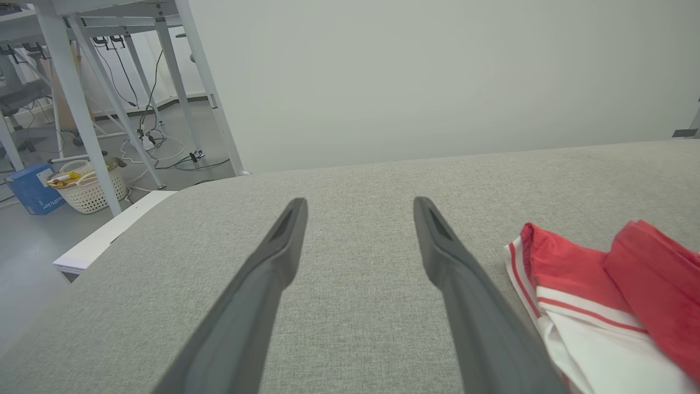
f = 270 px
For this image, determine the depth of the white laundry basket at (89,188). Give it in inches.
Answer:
approximately 42.8 inches
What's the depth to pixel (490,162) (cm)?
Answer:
approximately 41.8 centimeters
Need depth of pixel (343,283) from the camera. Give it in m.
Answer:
approximately 0.244 meters
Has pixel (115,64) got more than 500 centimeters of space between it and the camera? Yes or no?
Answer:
no
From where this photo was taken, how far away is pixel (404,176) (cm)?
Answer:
approximately 40.1 centimeters
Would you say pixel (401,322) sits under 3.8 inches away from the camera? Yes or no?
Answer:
no
